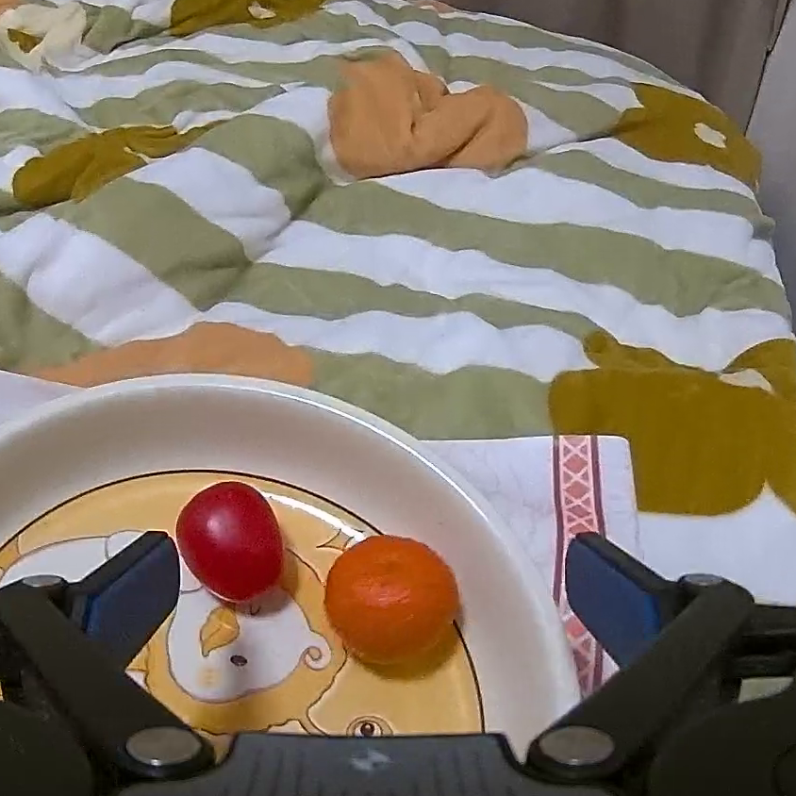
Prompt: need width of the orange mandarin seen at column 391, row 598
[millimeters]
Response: 35 mm

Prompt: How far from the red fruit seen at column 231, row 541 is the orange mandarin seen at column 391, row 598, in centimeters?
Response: 4.8 cm

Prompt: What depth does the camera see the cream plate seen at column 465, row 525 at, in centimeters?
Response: 19.7 cm

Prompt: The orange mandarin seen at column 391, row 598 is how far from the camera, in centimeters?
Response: 17.7 cm

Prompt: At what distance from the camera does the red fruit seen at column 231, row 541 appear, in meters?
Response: 0.191 m

